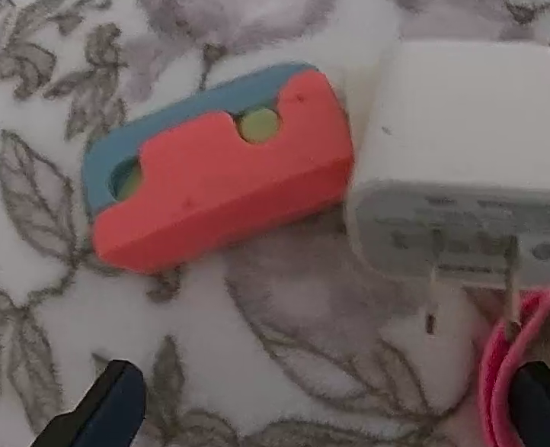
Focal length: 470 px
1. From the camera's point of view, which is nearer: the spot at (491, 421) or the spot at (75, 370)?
the spot at (491, 421)
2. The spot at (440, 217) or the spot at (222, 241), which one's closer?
the spot at (440, 217)
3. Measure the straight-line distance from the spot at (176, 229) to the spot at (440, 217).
about 7 centimeters
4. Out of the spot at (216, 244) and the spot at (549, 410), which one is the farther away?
the spot at (216, 244)
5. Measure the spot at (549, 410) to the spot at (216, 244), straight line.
about 9 centimeters
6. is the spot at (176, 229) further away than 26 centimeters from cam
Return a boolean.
false
